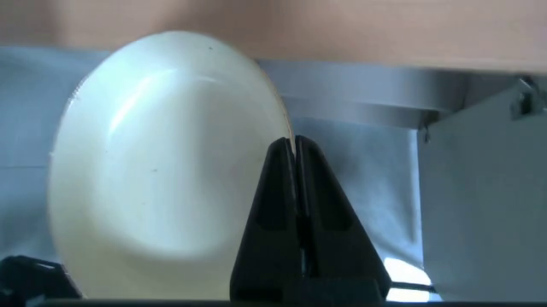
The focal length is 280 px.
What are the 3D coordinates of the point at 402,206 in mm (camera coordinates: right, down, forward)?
(421, 177, 898)

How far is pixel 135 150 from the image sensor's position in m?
0.192

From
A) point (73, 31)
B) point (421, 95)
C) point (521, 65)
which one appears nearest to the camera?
point (521, 65)

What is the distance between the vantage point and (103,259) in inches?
6.73

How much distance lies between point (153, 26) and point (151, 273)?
7.29 inches

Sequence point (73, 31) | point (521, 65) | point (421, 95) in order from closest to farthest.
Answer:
point (521, 65), point (73, 31), point (421, 95)

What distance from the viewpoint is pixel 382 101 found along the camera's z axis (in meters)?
0.497

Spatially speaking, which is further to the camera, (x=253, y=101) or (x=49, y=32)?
(x=49, y=32)

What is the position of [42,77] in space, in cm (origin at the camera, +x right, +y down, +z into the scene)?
(-49.7, -16.2, 59.8)

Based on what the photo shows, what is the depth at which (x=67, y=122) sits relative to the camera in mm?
179

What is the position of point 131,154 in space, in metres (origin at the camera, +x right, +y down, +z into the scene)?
(-0.098, 0.002, 0.192)

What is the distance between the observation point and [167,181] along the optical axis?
0.608ft

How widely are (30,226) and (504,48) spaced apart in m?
0.859

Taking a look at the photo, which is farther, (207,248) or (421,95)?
(421,95)

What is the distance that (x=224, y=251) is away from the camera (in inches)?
6.59

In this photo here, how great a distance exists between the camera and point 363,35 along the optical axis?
176mm

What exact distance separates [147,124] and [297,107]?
2.136ft

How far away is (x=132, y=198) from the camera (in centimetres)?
18.8

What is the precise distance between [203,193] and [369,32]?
0.146m

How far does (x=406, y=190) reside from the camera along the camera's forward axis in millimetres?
898

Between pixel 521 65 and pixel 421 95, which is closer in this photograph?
pixel 521 65

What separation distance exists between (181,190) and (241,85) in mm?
78

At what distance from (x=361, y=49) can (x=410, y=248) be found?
88.6 cm
